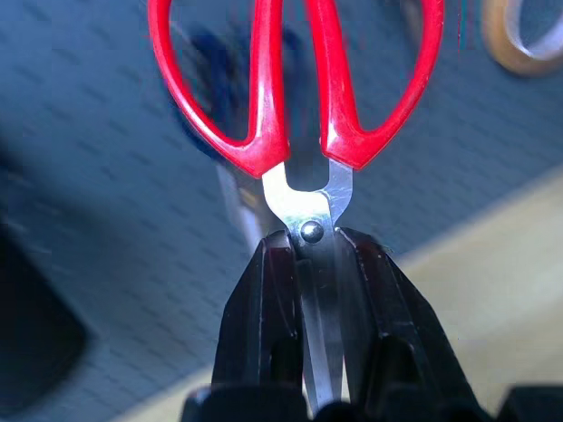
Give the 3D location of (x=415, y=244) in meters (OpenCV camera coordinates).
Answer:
(0.137, 0.034, 0.364)

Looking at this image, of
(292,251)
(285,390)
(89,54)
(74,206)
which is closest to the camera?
(285,390)

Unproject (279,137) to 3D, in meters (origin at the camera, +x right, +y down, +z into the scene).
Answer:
(-0.001, -0.019, 0.090)

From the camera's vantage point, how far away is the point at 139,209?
0.263 metres

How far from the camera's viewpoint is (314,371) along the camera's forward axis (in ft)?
0.327

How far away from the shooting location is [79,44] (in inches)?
7.97

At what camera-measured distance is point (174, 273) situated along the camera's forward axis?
30.0cm

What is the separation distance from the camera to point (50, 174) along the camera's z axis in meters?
0.234

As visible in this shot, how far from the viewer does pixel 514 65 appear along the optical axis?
282 millimetres

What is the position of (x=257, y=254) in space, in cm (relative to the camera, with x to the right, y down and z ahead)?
(-0.6, 1.0, 8.6)

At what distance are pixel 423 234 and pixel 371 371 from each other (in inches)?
12.56

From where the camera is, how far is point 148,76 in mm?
220

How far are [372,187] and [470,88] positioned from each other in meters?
0.112

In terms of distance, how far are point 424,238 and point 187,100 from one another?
322mm

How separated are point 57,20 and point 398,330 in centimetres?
23.3

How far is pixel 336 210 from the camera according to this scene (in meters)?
0.099

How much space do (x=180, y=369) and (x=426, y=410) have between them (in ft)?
1.189

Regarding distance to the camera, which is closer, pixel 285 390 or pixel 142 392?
pixel 285 390

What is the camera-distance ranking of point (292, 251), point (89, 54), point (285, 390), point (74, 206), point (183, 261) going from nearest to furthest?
point (285, 390) → point (292, 251) → point (89, 54) → point (74, 206) → point (183, 261)

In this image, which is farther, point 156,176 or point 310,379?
point 156,176

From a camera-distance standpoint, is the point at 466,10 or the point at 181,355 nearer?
the point at 466,10

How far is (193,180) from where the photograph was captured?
0.263 meters

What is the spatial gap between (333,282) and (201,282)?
233mm
